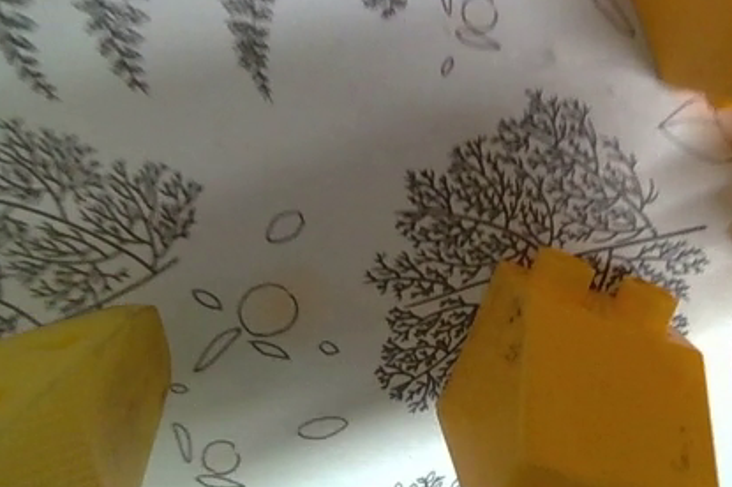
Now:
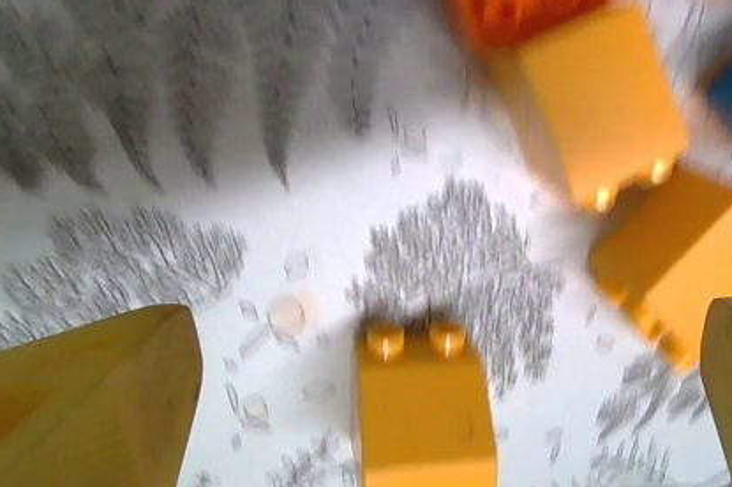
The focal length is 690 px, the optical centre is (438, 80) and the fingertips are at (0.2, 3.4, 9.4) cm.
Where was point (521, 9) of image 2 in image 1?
out of view
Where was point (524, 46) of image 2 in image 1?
out of view
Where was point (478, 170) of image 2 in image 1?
[580, 81]
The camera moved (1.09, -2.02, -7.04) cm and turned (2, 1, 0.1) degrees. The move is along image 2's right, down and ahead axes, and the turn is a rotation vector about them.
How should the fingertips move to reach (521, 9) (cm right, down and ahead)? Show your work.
Same point in image 1: out of view, so can't triangulate
Depth by eye ≈ 15.9 cm
Right of the camera = (x - centre x) * depth / focal length = (521 - 438) * 15.9 / 690 = 1.9 cm
Down from the camera = (y - centre y) * depth / focal length = (9 - 80) * 15.9 / 690 = -1.6 cm
From the fingertips = (right, down, depth) - fingertips = (1.9, -1.6, 15.9) - (0.2, 3.4, 9.4) = (1.7, -5.0, 6.5) cm
Would closing now pinch that exact spot? no
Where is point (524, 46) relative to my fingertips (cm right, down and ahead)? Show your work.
Same point in image 1: out of view, so can't triangulate
Depth by eye ≈ 15.2 cm
Right of the camera = (x - centre x) * depth / focal length = (524 - 438) * 15.2 / 690 = 1.9 cm
Down from the camera = (y - centre y) * depth / focal length = (46 - 80) * 15.2 / 690 = -0.7 cm
From the fingertips = (right, down, depth) - fingertips = (1.9, -0.7, 15.2) - (0.2, 3.4, 9.4) = (1.7, -4.1, 5.8) cm
Would closing now pinch that exact spot? no
